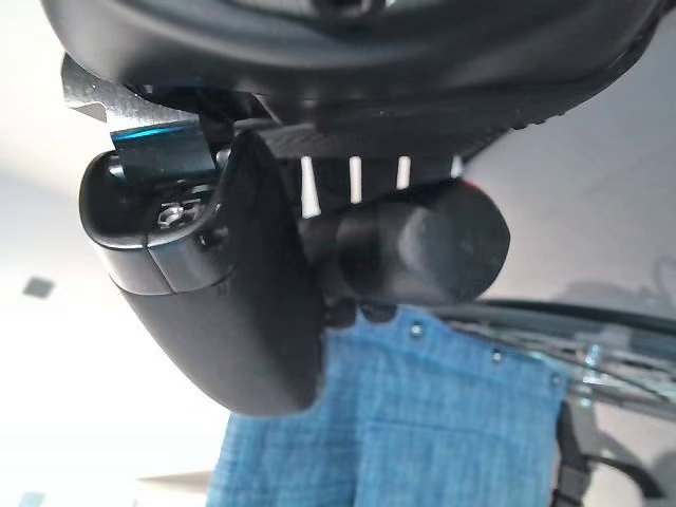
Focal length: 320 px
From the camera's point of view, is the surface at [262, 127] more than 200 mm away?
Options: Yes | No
No

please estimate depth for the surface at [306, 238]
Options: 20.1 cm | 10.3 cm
10.3 cm

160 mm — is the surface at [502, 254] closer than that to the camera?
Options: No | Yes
Yes

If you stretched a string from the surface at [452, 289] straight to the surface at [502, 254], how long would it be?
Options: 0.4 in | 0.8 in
0.8 in

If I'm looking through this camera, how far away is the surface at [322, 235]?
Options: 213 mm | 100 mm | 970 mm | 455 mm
100 mm

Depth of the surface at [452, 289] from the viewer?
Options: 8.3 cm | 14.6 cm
8.3 cm

